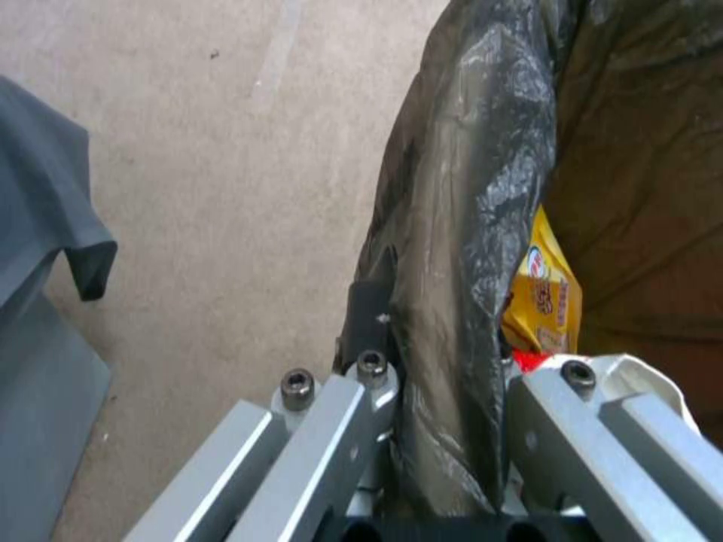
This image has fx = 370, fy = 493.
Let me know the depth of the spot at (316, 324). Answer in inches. About 19.7 in.
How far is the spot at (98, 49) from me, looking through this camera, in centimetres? 68.2 cm, roughly.
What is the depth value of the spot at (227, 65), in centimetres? About 70.8 cm.
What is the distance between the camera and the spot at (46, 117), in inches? It's about 11.9 in away.
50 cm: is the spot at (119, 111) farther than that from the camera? Yes
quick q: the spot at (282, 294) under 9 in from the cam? No
